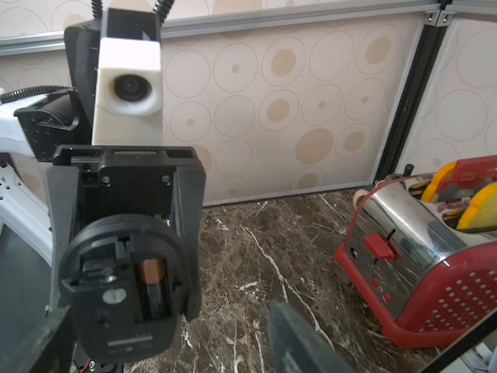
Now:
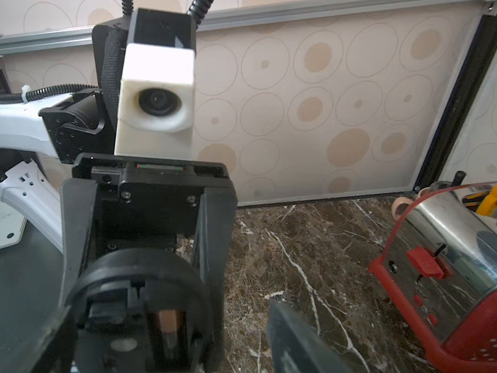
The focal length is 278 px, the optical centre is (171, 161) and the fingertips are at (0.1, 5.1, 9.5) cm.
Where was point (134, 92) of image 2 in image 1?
[109, 79]
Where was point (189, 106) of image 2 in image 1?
[158, 91]
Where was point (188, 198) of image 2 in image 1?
[162, 178]
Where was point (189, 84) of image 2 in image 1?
[157, 69]
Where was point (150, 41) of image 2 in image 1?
[120, 36]
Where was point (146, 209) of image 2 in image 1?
[124, 192]
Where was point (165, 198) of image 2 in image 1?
[141, 181]
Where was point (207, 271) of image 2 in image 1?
[183, 234]
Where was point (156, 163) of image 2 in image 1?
[131, 149]
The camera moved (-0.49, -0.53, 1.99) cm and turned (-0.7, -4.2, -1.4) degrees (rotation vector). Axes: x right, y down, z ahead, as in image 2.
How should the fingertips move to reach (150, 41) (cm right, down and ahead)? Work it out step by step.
Match in image 1: (120, 36)
Lens distortion: small
Corrected for the turn = (120, 36) rotated by (0.7, 4.2, 1.4) degrees = (144, 32)
Shift in y = 32 - 41 = -9 px, too small to triangulate
Depth ~ 11.8 cm
Right of the camera ~ -0.9 cm
Down from the camera ~ -4.7 cm
From the fingertips = (right, down, depth) - fingertips = (-0.9, -4.7, 11.8) - (0.1, 5.1, 9.5) = (-1.0, -9.8, 2.3) cm
Would closing now pinch that exact spot? no
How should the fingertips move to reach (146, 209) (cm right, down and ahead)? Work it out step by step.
Match in image 1: (124, 192)
Lens distortion: small, but non-square pixels can throw off triangulation
Depth ~ 17.4 cm
Right of the camera ~ -1.6 cm
Down from the camera ~ 2.8 cm
From the fingertips = (right, down, depth) - fingertips = (-1.6, 2.8, 17.4) - (0.1, 5.1, 9.5) = (-1.7, -2.3, 7.9) cm
Would closing now pinch that exact spot? no
